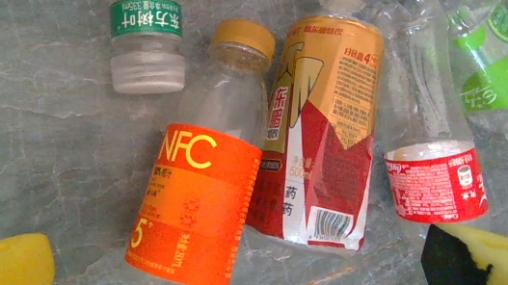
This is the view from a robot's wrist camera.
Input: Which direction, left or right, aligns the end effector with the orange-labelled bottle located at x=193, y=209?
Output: Left.
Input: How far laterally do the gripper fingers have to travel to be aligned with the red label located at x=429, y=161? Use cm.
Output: 13.2 centimeters right.
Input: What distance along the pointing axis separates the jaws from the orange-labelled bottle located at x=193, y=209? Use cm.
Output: About 7.6 centimeters.
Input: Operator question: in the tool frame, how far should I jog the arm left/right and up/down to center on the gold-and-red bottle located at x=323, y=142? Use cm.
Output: 4.8 centimeters right / 4.0 centimeters down.
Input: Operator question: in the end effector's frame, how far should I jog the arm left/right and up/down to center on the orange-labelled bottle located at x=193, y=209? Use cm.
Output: 2.1 centimeters left / 5.6 centimeters down.
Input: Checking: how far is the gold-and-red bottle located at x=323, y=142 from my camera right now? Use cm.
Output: About 21.2 centimeters.
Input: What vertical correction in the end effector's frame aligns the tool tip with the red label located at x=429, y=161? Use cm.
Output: 7.5 centimeters down.
